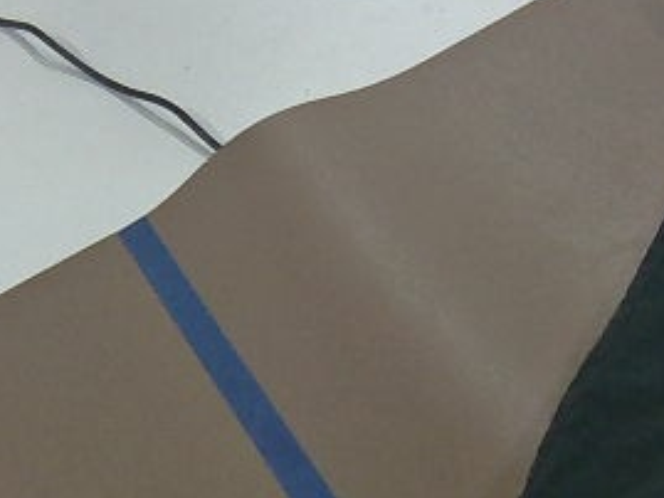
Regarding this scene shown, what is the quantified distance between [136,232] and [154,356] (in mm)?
46

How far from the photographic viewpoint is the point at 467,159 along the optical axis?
35.2 cm

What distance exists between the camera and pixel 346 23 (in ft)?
1.826

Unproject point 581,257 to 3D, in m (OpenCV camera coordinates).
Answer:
(0.070, 0.003, 0.324)

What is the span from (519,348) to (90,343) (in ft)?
0.403

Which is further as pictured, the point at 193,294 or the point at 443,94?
the point at 443,94

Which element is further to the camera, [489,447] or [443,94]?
[443,94]

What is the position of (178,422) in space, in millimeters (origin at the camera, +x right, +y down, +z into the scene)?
(-42, 47, 311)

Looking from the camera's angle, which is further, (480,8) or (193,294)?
(480,8)

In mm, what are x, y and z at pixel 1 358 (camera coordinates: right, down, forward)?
(-96, 32, 334)

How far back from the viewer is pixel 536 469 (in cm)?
28.1

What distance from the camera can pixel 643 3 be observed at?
381 mm

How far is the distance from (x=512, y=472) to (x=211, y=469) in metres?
0.079

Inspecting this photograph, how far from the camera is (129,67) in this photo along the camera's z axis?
22.12 inches

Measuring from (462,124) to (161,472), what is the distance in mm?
143

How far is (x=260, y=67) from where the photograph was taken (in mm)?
547

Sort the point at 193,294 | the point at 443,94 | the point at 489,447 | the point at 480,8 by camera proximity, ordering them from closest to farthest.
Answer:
the point at 489,447
the point at 193,294
the point at 443,94
the point at 480,8

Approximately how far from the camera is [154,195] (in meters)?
0.508

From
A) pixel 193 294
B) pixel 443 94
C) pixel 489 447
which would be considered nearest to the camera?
pixel 489 447

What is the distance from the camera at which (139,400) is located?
1.040 feet

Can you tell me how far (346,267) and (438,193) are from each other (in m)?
0.037

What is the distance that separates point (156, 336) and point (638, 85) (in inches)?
6.51

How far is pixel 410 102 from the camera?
0.369 m
